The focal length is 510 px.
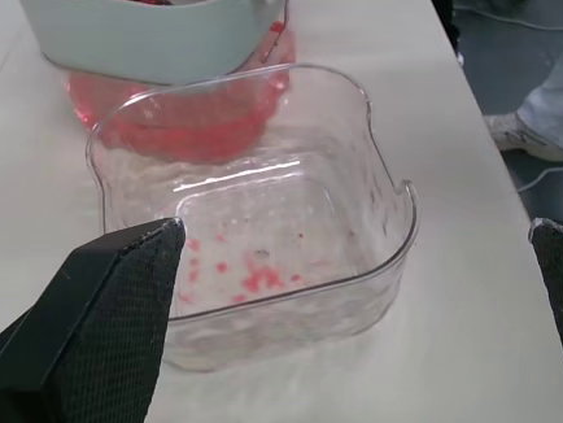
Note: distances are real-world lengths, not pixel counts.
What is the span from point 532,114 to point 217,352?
1.255 meters

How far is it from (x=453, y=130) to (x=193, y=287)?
0.211 m

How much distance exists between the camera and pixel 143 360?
81mm

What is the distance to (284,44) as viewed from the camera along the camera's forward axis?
354 mm

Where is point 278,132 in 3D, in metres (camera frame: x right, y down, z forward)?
(-0.002, -0.055, 0.360)

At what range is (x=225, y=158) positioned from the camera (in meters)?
0.352

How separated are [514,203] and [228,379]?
0.665 ft

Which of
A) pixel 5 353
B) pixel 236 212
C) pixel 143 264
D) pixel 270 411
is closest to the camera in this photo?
pixel 5 353

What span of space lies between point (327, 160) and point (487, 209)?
0.359 ft

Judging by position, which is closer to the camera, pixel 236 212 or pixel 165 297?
pixel 165 297

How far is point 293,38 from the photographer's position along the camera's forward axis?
44.2 centimetres

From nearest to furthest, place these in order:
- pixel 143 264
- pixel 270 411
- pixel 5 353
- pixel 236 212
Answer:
pixel 5 353 → pixel 143 264 → pixel 270 411 → pixel 236 212

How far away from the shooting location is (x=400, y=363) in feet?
0.849

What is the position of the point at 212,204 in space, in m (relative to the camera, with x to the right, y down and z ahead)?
(-0.044, -0.005, 0.333)

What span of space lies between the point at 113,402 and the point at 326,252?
0.240 meters

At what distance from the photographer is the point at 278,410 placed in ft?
0.823

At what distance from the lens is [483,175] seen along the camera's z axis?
13.03 inches

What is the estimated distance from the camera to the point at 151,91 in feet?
1.012

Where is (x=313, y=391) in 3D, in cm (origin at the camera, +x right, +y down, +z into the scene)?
(1.6, 8.9, 25.5)

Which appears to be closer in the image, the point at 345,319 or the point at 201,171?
the point at 345,319

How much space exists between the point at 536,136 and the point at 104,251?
54.81 inches

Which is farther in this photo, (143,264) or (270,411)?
(270,411)

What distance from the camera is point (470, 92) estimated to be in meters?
0.385
